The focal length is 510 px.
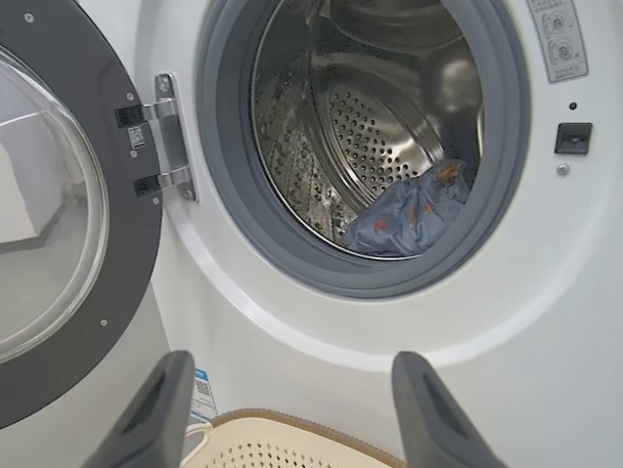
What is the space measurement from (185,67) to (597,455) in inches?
19.77

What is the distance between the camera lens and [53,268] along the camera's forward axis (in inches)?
17.73

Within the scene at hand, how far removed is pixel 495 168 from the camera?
0.386 m

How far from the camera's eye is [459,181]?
612 millimetres

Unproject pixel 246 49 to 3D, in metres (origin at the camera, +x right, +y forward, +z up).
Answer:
(-0.065, 0.508, 0.179)

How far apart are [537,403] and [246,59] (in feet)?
1.365

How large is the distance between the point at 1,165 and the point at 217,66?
8.22 inches

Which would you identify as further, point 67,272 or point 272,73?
point 272,73

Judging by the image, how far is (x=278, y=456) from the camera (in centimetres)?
58.0

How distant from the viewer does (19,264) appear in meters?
0.425

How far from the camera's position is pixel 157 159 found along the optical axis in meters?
0.521

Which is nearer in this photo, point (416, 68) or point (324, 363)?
point (324, 363)

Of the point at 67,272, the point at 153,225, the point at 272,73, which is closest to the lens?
the point at 67,272

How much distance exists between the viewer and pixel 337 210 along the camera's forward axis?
0.758 metres

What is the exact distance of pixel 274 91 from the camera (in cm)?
70.0

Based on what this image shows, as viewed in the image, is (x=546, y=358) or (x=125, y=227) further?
(x=125, y=227)

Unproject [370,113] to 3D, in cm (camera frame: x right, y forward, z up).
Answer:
(8.5, 76.4, 17.4)

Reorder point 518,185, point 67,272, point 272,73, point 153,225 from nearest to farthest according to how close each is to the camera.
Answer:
point 518,185
point 67,272
point 153,225
point 272,73

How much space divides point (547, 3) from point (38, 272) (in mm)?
445

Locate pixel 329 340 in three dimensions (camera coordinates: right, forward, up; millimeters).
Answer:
(20, 541, -116)

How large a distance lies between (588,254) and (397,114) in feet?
1.454

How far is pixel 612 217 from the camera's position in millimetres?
346

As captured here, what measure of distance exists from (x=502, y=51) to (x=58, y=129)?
35.5 centimetres
